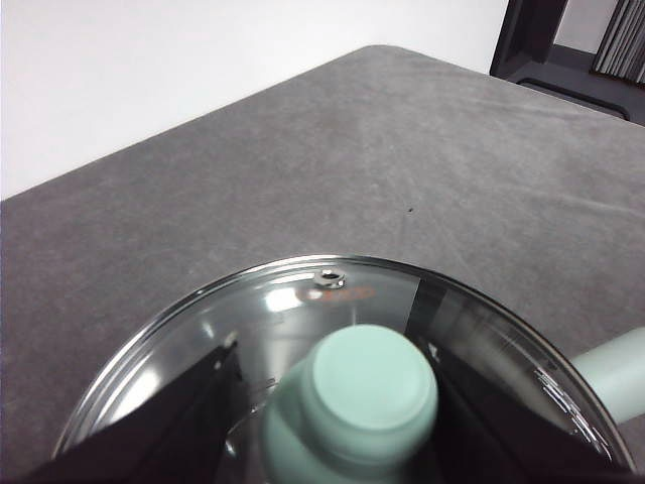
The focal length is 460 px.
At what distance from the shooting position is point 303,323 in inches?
6.92

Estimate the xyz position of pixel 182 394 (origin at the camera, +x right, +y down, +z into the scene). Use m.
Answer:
(-0.029, 0.030, 0.090)

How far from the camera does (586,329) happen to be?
35.1 cm

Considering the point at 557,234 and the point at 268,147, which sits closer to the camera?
the point at 557,234

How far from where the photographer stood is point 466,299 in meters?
0.17

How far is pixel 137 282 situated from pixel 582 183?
45.9cm

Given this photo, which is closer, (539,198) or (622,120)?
(539,198)

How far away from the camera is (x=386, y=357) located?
0.336 ft

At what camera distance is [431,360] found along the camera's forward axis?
10.4 centimetres

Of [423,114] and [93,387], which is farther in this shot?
[423,114]

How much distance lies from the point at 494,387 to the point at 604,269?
1.227 ft

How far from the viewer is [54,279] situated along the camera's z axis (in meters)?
0.36

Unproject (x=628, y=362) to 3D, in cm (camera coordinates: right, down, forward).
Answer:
(12.1, 4.9, 18.6)

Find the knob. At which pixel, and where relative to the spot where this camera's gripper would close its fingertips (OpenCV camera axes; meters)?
(371, 379), offset (0.009, 0.002, -0.035)

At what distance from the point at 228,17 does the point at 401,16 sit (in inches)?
15.78

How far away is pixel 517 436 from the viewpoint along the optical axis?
7.5cm

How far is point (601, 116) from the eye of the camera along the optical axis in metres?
0.63

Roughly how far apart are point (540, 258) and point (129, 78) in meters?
0.44
